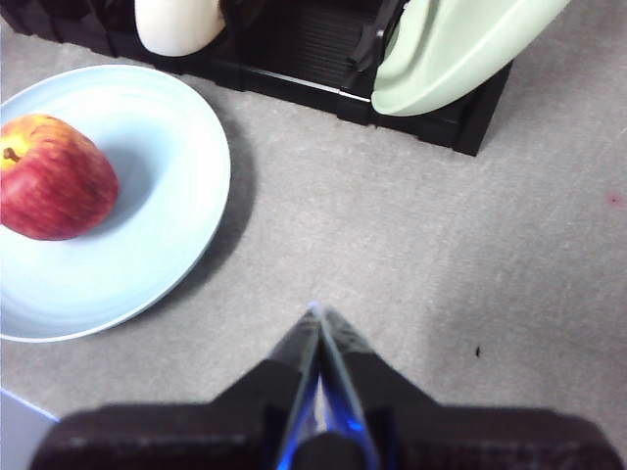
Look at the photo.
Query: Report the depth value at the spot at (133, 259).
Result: Depth: 285 mm.
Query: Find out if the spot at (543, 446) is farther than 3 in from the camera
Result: No
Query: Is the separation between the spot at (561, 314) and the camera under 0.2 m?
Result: No
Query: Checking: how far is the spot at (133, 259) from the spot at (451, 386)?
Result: Roughly 208 mm in a straight line.
